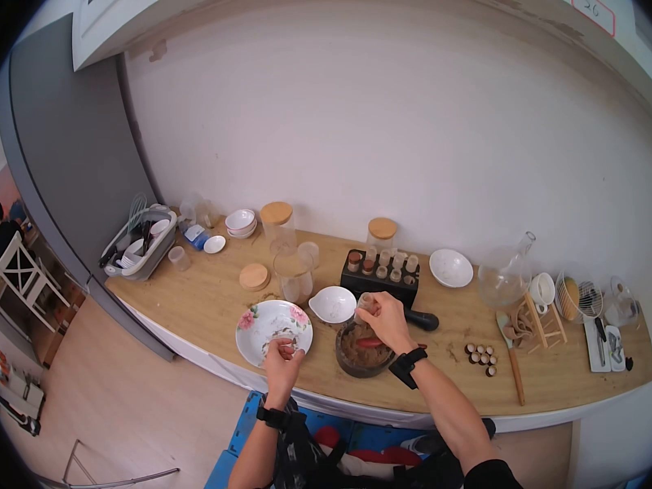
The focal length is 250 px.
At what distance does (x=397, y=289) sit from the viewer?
648 millimetres

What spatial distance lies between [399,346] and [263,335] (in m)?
0.371

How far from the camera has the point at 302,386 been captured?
0.535m

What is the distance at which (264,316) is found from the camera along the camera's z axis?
0.650m

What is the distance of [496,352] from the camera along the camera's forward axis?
537mm

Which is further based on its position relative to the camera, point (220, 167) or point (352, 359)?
point (220, 167)

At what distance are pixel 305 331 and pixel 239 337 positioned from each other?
17.6 centimetres

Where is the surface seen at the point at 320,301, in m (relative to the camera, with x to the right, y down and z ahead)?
(-0.015, 0.156, 0.672)

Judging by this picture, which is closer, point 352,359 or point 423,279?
point 352,359

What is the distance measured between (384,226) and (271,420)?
57.7 centimetres

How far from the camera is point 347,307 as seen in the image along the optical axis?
664mm

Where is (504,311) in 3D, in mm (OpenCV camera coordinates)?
(556, 210, 621)

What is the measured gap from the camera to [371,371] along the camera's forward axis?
0.491m

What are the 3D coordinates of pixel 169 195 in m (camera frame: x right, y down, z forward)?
(-0.671, -0.206, 0.908)

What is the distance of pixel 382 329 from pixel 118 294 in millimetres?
965

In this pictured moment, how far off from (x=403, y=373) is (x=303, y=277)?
33.7 cm

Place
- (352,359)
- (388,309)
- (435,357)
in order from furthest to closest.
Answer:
(435,357), (352,359), (388,309)

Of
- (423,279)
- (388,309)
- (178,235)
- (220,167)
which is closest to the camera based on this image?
(388,309)

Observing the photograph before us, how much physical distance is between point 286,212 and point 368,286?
1.037 feet

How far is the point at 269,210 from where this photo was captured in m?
0.744

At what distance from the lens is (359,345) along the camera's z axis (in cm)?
54.6

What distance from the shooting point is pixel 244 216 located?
872mm
